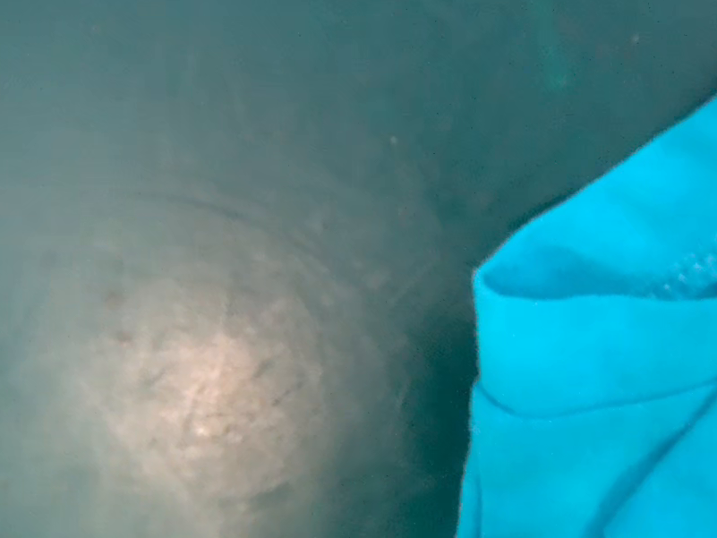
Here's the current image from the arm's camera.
please estimate depth for pixel 450,253
A: 6.2 inches B: 3.5 inches
B

Estimate how far from the lens pixel 267,484 is.
A: 4.0 inches B: 2.0 inches
A

Could you estimate how far pixel 23,343 is from the camera?
A: 6.4 inches B: 2.5 inches C: 4.0 inches
C

Does pixel 121,465 or pixel 533,304 sit farther from the camera?
A: pixel 121,465 B: pixel 533,304
A

What's the distance to pixel 332,343 from the camera position?
A: 3.7 inches B: 2.0 inches
A

camera to pixel 82,121 distance pls
A: 3.7 inches B: 5.2 inches C: 2.6 inches
A

Pixel 23,343 and pixel 332,343: distance?
A: 1.8 inches B: 1.1 inches
A

